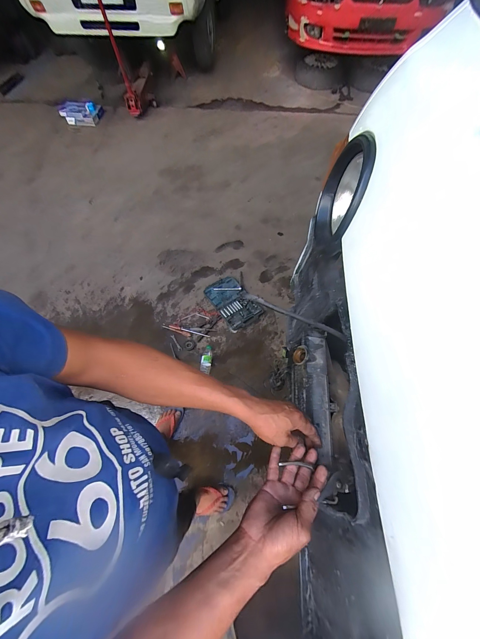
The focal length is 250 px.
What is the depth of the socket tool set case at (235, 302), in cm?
167.5
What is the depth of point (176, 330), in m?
1.594
